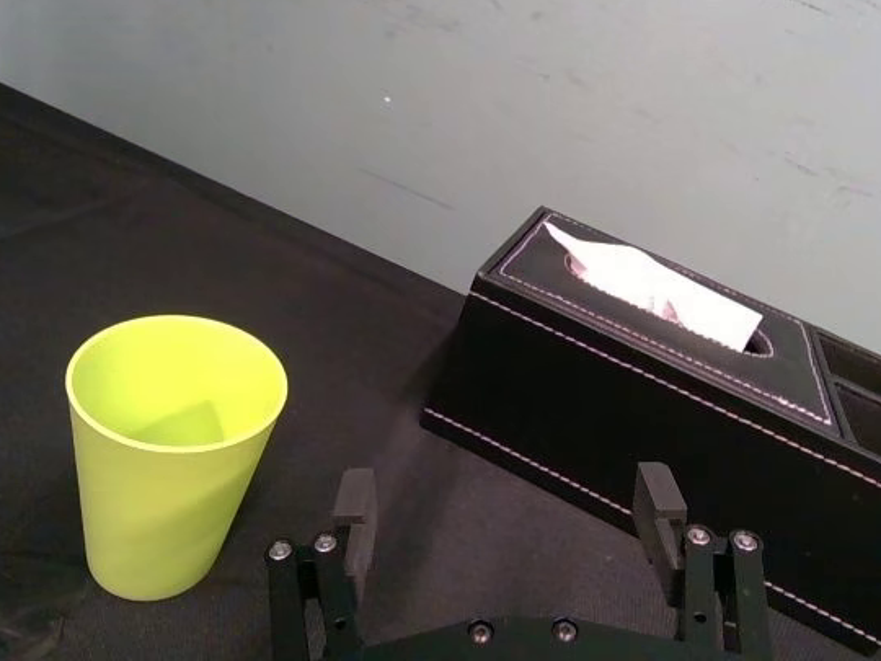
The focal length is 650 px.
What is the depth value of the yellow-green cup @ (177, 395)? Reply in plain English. The yellow-green cup @ (177, 395) sits 22.9 cm from the camera.
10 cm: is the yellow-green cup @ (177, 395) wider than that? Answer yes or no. No.
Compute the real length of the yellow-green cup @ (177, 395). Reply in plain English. Measured end to end, the yellow-green cup @ (177, 395) is approximately 9.2 cm.
